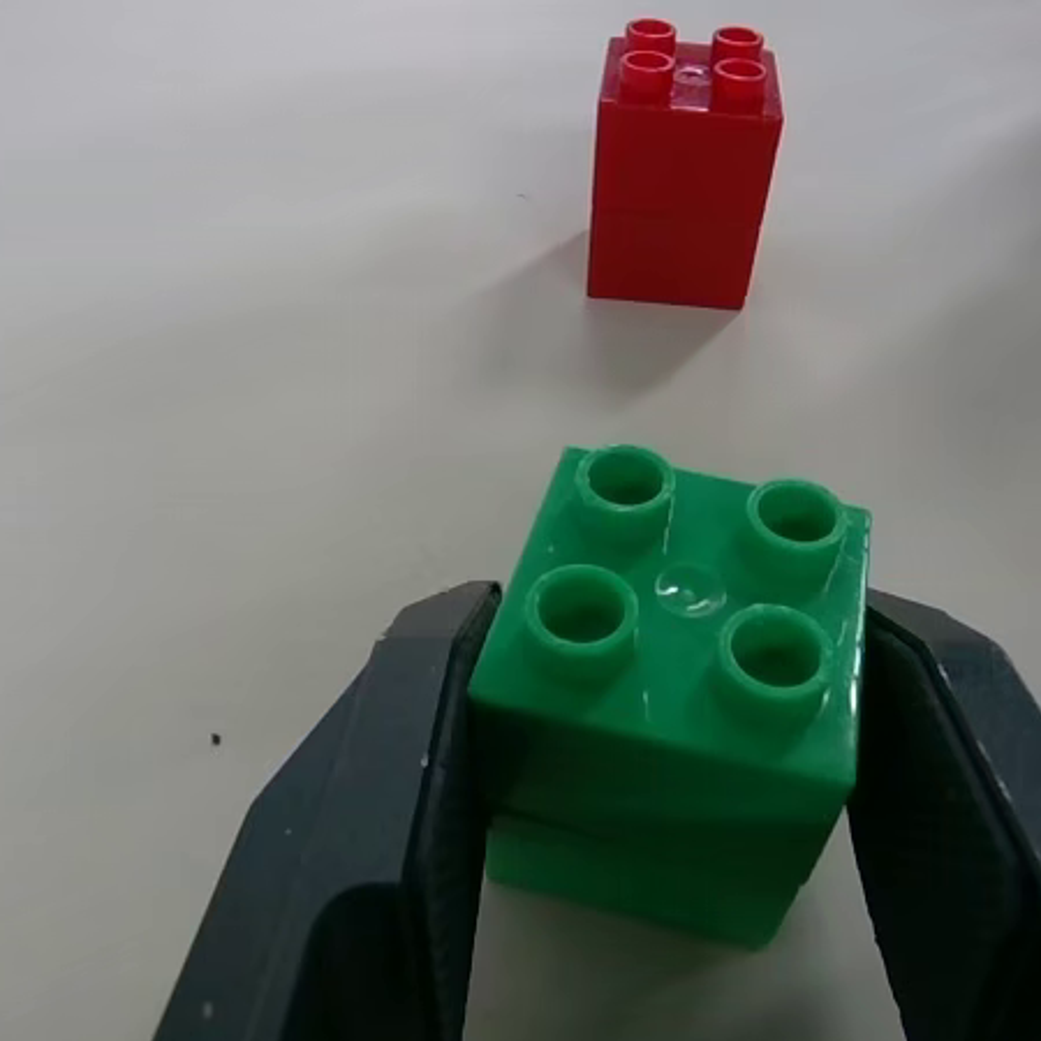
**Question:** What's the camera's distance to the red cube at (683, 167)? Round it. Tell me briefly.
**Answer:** The red cube at (683, 167) has a depth from the camera of 6 in.

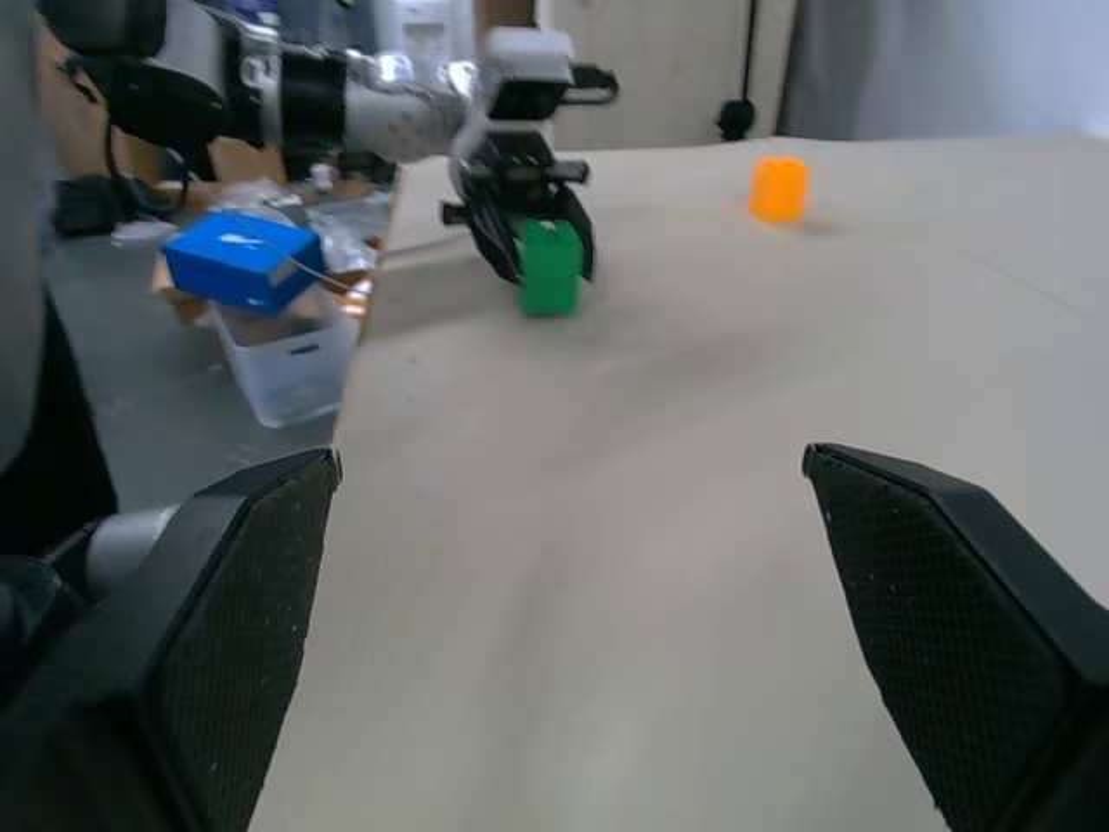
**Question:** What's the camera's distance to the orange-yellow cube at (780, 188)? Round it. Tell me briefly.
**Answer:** The orange-yellow cube at (780, 188) has a depth from the camera of 20 in.

